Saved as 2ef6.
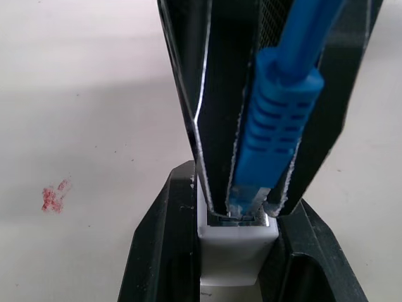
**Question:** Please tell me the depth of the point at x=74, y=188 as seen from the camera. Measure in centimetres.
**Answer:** Roughly 10.6 cm.

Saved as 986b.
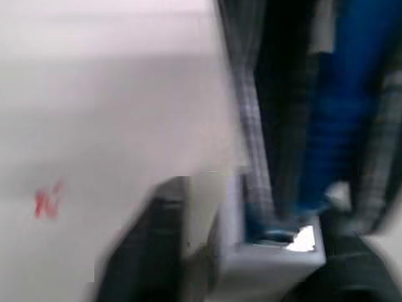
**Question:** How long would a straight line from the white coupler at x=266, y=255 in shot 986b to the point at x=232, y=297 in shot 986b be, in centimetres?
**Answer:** Straight line: 2.1 cm.

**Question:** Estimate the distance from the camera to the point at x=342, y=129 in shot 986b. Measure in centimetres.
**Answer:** Around 5.6 cm.

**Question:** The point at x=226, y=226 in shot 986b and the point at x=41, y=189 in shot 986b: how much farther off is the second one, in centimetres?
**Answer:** 3.6 cm behind.

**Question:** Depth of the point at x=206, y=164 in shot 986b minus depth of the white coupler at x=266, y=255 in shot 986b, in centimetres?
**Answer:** by 4.2 cm

